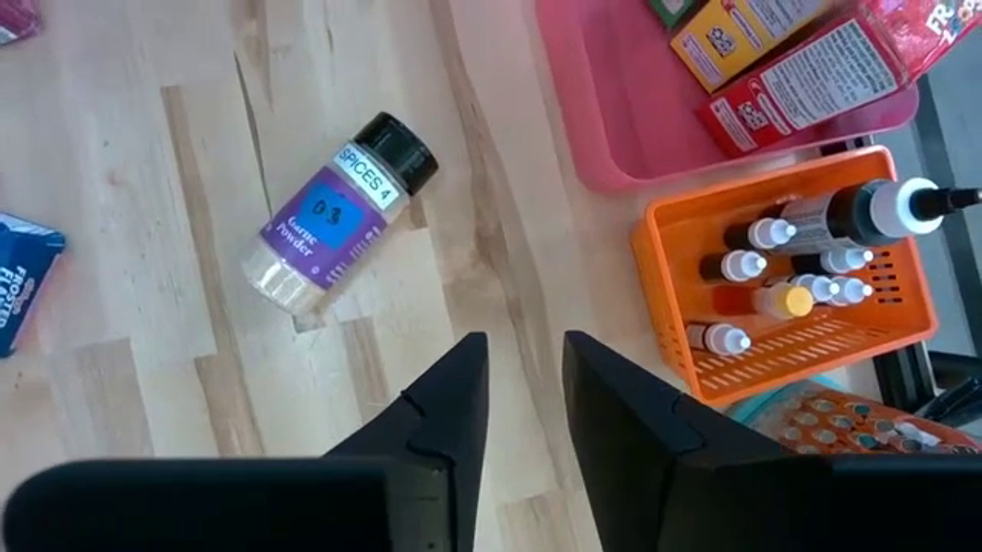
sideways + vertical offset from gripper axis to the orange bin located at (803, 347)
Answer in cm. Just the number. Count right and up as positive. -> (17.5, -8.7)
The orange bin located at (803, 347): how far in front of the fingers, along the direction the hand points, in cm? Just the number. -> 16.3
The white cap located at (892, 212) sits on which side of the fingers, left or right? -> right
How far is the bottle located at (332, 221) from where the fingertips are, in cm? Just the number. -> 17.0
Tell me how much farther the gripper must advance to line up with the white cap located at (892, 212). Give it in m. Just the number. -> 0.136
